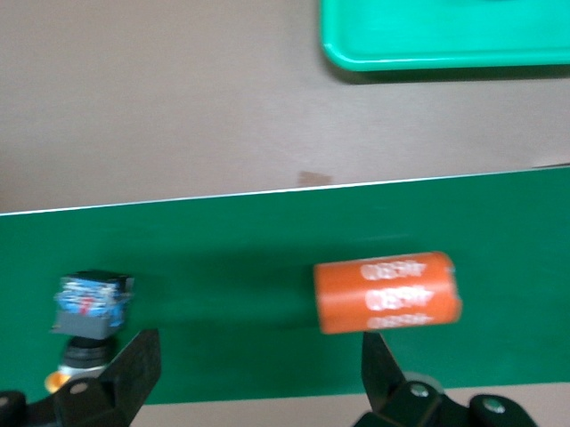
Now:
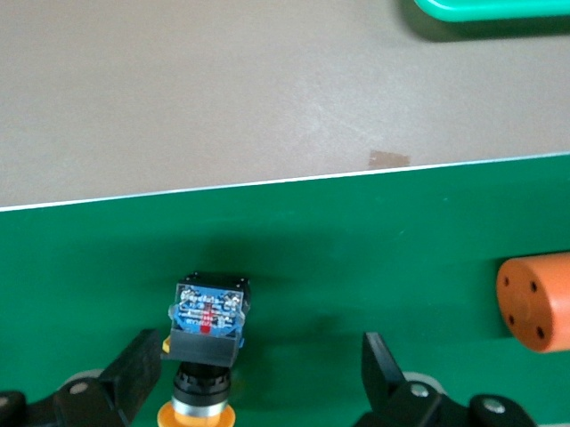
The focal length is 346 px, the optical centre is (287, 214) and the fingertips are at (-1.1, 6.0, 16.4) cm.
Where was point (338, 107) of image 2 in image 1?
[273, 135]
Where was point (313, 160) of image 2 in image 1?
[253, 178]
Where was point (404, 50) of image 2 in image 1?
[327, 90]
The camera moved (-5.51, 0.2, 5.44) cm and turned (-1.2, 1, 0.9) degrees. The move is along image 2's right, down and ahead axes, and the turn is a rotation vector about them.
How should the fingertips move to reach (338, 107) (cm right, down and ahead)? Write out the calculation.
Match in image 1: (273, 135)
Lens distortion: small
With the camera's turn undone = (273, 135) rotated by (1.2, -1, -0.9) degrees = (266, 128)
Parallax in x = 266 − 338 = -72 px
Pixels from centre = 266 − 287 = -21 px
Depth = (focal length × move right − pixels from centre × move ahead) / parallax = (346 × (-5.51) − (-21) × 5.44) / (-72) = (-1906.46 − (-114.24)) / (-72) = -1792.22 / (-72) = 24.9 cm
Right of the camera = (x − centre x) × depth / focal length = (338 − 287) × 24.9 / 346 = 3.7 cm
Down from the camera = (y − centre y) × depth / focal length = (107 − 214) × 24.9 / 346 = -7.7 cm
Offset = (right, down, depth) − fingertips = (3.7, -7.7, 24.9) − (-1.1, 6.0, 16.4) = (4.8, -13.7, 8.5) cm
Would closing now pinch that exact spot? no
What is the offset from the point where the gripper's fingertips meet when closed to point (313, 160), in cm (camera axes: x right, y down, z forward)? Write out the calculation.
Match in image 1: (253, 178)
Lens distortion: small
With the camera's turn undone = (253, 178) rotated by (1.2, -1, -0.9) degrees = (246, 171)
Parallax in x = 246 − 313 = -67 px
Pixels from centre = 246 − 287 = -41 px
Depth = (focal length × move right − pixels from centre × move ahead) / parallax = (346 × (-5.51) − (-41) × 5.44) / (-67) = (-1906.46 − (-223.04)) / (-67) = -1683.42 / (-67) = 25.1 cm
Right of the camera = (x − centre x) × depth / focal length = (313 − 287) × 25.1 / 346 = 1.9 cm
Down from the camera = (y − centre y) × depth / focal length = (160 − 214) × 25.1 / 346 = -3.9 cm
Offset = (right, down, depth) − fingertips = (1.9, -3.9, 25.1) − (-1.1, 6.0, 16.4) = (3.0, -9.9, 8.7) cm
Would closing now pinch that exact spot? no
